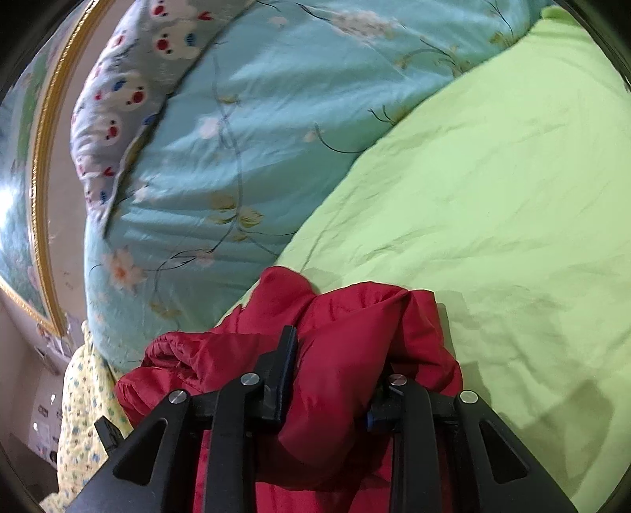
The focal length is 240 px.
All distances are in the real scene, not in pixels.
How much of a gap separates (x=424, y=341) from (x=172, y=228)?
0.353m

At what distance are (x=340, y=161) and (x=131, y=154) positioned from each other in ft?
1.038

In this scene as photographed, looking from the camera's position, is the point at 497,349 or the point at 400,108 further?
the point at 400,108

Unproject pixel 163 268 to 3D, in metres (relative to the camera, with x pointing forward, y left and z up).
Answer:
(0.346, 0.261, 0.005)

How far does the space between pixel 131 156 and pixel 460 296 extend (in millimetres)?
445

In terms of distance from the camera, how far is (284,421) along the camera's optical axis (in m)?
0.068

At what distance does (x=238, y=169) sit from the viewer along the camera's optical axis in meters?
0.275

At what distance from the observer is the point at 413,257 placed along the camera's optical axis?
19.7 cm

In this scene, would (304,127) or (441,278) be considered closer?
(441,278)

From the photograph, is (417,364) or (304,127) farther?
(304,127)

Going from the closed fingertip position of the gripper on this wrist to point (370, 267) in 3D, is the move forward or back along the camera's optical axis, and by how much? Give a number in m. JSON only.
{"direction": "forward", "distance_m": 0.103}

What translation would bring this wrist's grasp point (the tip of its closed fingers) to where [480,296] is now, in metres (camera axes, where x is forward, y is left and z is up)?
(0.011, -0.108, 0.019)

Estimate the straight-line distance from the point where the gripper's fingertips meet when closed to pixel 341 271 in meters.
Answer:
0.138

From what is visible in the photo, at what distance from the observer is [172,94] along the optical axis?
9.20 inches

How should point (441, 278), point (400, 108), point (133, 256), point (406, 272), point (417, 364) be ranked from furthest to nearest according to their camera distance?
point (133, 256), point (400, 108), point (406, 272), point (441, 278), point (417, 364)

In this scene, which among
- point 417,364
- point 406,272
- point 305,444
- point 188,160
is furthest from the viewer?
point 188,160

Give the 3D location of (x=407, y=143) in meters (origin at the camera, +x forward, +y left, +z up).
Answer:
(0.232, -0.098, 0.143)

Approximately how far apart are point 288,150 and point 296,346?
0.244 meters

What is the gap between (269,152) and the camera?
266 millimetres

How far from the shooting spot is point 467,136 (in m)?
0.180

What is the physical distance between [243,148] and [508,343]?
0.325 m

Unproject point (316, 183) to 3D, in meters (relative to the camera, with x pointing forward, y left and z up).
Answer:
(0.298, 0.005, 0.112)

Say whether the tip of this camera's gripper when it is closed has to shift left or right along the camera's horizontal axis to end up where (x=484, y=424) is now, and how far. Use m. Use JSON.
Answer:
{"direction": "right", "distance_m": 0.051}

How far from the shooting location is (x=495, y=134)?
0.155 metres

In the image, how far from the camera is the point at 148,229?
0.303m

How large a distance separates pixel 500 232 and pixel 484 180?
5.1 centimetres

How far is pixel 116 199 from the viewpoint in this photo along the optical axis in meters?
0.274
